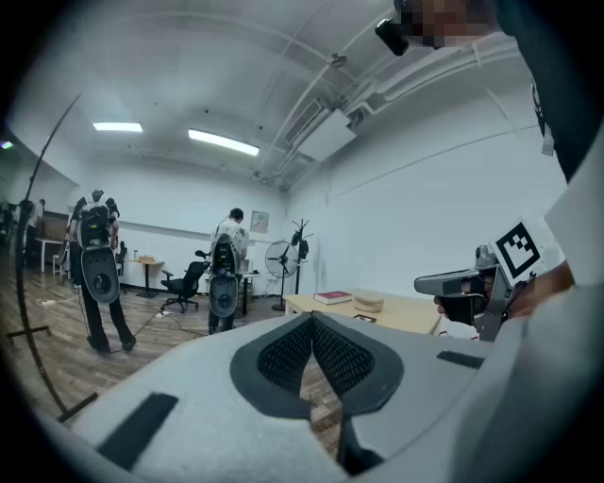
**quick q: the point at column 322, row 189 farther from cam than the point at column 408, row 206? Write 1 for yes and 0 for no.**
1

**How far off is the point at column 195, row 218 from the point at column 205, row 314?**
I'd say 205 cm.

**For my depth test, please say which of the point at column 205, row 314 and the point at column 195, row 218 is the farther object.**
The point at column 195, row 218.

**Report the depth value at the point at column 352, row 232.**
Roughly 187 cm.

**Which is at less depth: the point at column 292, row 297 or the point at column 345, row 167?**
The point at column 292, row 297 is nearer the lens.

